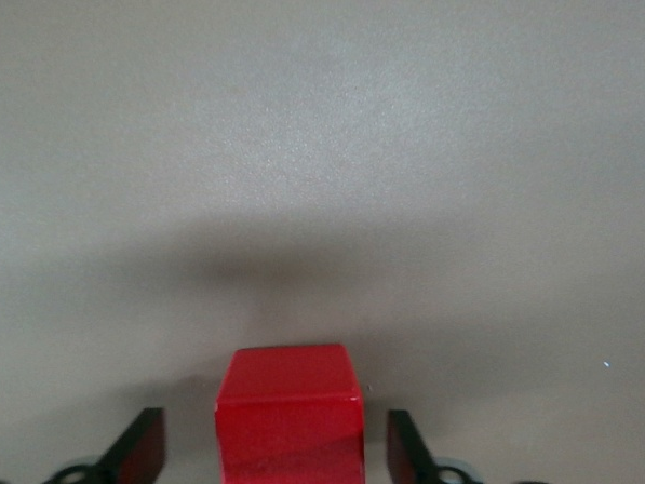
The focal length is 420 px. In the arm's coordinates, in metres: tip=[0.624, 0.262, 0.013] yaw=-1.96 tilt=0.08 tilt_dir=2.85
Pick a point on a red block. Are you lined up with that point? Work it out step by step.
Red block: pixel (291, 427)
Spot straight below the gripper: (276, 422)
Gap right in the image ≈ 0.007 m
Gap up in the image ≈ 0.017 m
Image right, in the arm's axes = (cos(yaw), sin(yaw)) = (cos(-1.96), sin(-1.96)) = (-0.379, -0.925)
Image up, in the arm's axes = (-sin(yaw), cos(yaw)) = (0.925, -0.379)
Move = gap right * image right + gap up * image up = 0.007 * (-0.379, -0.925) + 0.017 * (0.925, -0.379) = (0.013, -0.013) m
New position = tip + move = (0.624, 0.262) + (0.013, -0.013) = (0.637, 0.249) m
Length of the move = sqrt(0.013^2 + (-0.013)^2) = 0.018 m
Lined up (within 0.02 m)? 0.018 < 0.02, so yes
